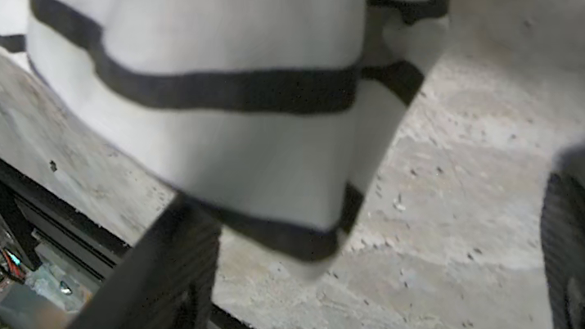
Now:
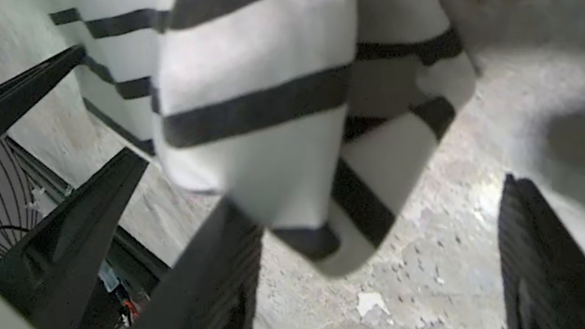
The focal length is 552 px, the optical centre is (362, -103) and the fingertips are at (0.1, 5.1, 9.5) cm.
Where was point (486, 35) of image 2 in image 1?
out of view
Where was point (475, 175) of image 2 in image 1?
[490, 106]
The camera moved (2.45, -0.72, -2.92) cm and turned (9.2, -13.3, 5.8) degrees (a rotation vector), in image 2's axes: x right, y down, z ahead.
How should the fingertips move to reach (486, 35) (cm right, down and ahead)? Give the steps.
Match in image 1: out of view, so can't triangulate
Depth ≈ 9.4 cm
Right of the camera = (x - centre x) * depth / focal length = (486 - 362) * 9.4 / 552 = 2.1 cm
Down from the camera = (y - centre y) * depth / focal length = (35 - (-103)) * 9.4 / 552 = 2.4 cm
Offset = (right, down, depth) - fingertips = (2.1, 2.4, 9.4) - (0.1, 5.1, 9.5) = (2.0, -2.7, -0.1) cm
Between the fingers? no
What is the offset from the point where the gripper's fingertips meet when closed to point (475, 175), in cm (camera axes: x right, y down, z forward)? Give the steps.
Match in image 1: (490, 106)
Lens distortion: small
Corrected for the turn = (490, 106) rotated by (-9.2, 13.3, -5.8) degrees = (683, 218)
Shift in x = 683 - 475 = 208 px
Pixels from centre = 683 - 362 = 321 px
Depth = (focal length * move right - pixels from centre * move ahead) / shift = (552 * 2.45 - 321 * (-2.92)) / 208 = (1352.4 - (-937.32)) / 208 = 2289.72 / 208 = 11.0 cm
Right of the camera ≈ 2.2 cm
Down from the camera ≈ 5.2 cm
Offset = (right, down, depth) - fingertips = (2.2, 5.2, 11.0) - (0.1, 5.1, 9.5) = (2.1, 0.1, 1.5) cm
Between the fingers? maybe
